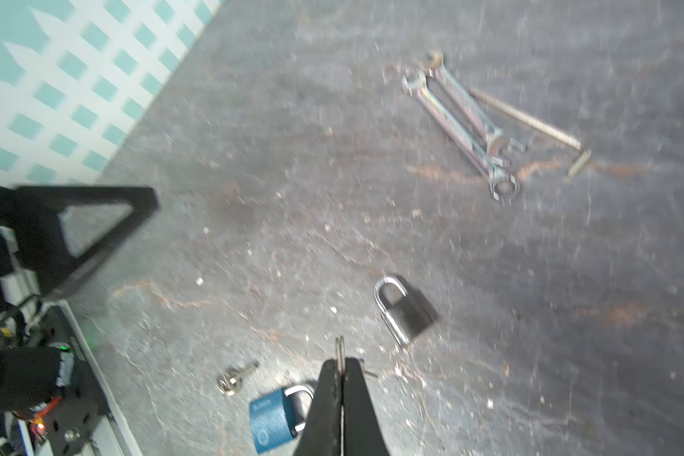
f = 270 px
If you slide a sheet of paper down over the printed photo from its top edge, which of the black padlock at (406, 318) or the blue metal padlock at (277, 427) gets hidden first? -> the black padlock
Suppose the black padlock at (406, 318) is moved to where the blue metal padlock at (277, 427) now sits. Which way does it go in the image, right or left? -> left
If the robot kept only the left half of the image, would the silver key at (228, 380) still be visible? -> yes
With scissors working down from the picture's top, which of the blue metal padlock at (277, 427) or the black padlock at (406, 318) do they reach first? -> the black padlock
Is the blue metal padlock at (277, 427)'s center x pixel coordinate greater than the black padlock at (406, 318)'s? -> no
